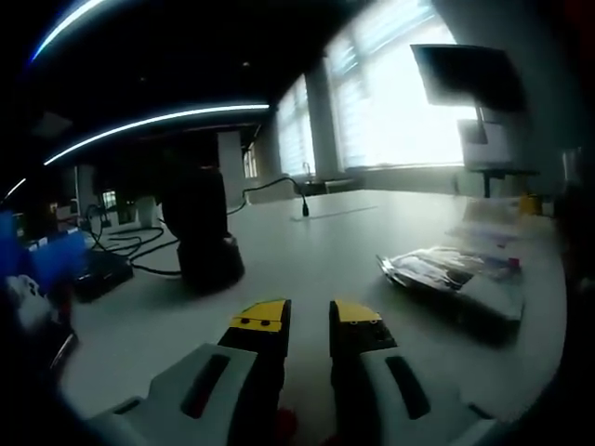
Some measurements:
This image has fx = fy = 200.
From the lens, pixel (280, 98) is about 363.9 cm away.
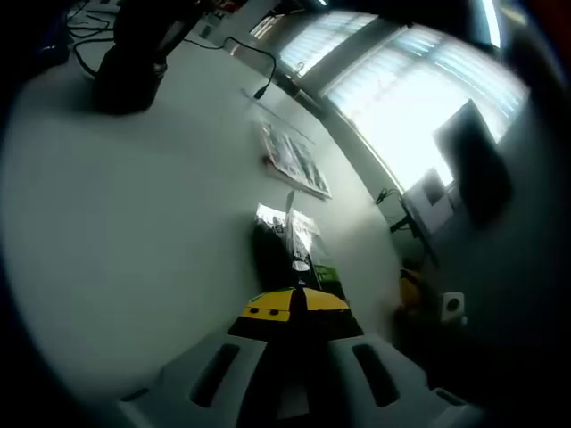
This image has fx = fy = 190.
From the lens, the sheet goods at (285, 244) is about 17.2 cm away.
